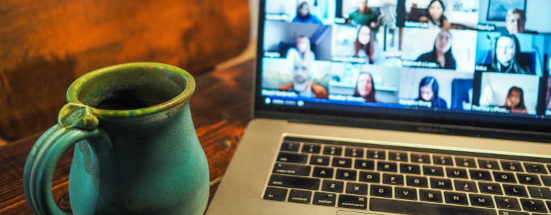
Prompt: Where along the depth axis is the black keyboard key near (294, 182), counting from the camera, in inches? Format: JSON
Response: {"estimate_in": 17.2}

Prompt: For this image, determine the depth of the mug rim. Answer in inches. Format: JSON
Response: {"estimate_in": 12.7}

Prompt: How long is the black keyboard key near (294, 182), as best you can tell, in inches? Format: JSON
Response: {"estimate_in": 1.6}

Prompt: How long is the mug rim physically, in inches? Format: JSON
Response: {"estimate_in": 3.2}

